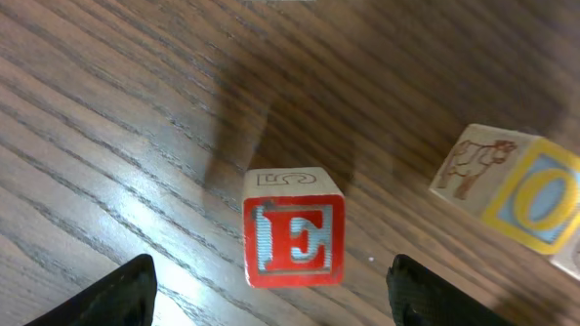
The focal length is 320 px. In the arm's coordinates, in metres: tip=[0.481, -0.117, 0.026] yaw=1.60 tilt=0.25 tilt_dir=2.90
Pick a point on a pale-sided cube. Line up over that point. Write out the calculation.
Pale-sided cube: pixel (294, 216)
Going straight down, the gripper lands at: (266, 271)
Gap right in the picture ≈ 0.009 m
Gap up in the picture ≈ 0.019 m
Picture right, in the arm's axes = (cos(yaw), sin(yaw)) = (cos(1.60), sin(1.60)) = (-0.029, 1.000)
Picture up, in the arm's axes = (-sin(yaw), cos(yaw)) = (-1.000, -0.029)
Move = gap right × picture right + gap up × picture up = 0.009 × (-0.029, 1.000) + 0.019 × (-1.000, -0.029) = (-0.019, 0.008) m
Goal = tip + move = (0.481, -0.117) + (-0.019, 0.008) = (0.462, -0.109) m
Distance to move = √((-0.019)² + 0.008²) = 0.021 m
Lined up before moving (within 0.02 m)? 0.021 ≥ 0.02, so no
